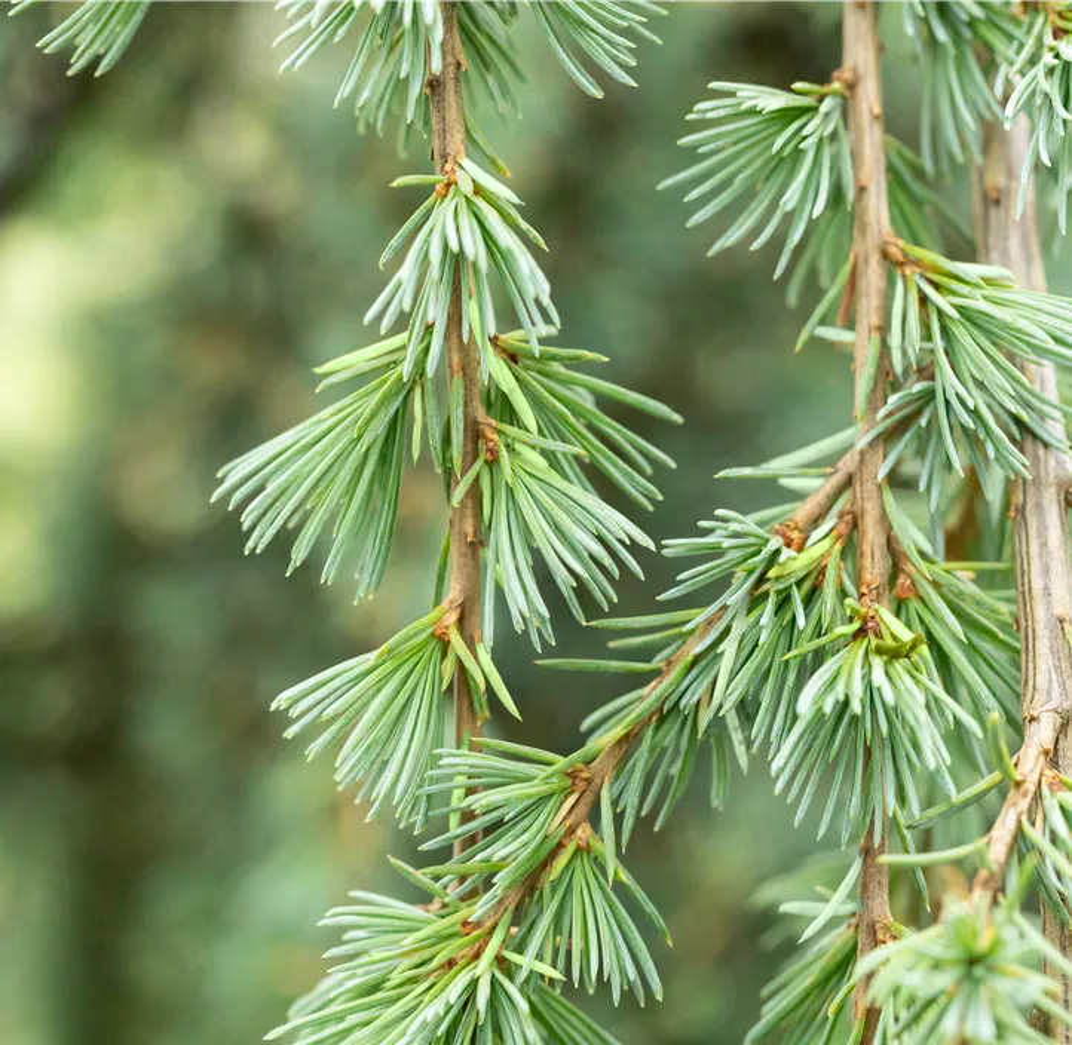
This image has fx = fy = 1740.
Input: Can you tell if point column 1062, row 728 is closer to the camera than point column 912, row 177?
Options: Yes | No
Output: Yes
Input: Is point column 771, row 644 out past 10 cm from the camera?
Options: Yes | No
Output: Yes
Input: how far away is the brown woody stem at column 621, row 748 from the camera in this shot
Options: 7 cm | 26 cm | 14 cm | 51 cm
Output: 26 cm
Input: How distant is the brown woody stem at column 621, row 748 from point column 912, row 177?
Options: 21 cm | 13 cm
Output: 13 cm
